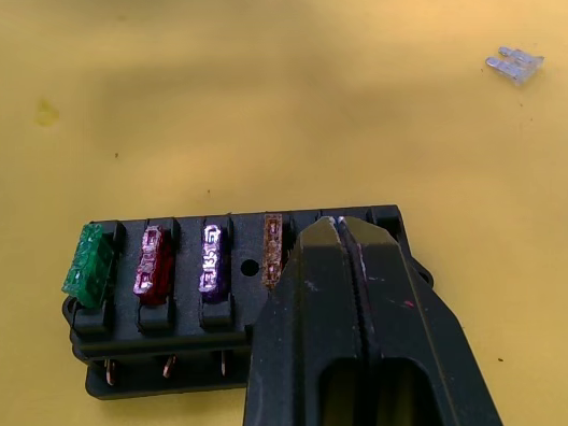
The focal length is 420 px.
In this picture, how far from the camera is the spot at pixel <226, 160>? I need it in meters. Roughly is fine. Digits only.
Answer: 0.16
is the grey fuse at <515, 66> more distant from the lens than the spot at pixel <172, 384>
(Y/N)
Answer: Y
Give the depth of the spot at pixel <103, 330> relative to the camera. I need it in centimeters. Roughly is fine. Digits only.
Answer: 11
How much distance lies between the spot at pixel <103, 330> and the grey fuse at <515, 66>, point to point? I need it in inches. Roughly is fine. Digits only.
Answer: 7
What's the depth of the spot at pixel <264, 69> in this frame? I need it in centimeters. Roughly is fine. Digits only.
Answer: 19
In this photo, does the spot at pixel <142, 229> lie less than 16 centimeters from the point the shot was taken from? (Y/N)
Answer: Y
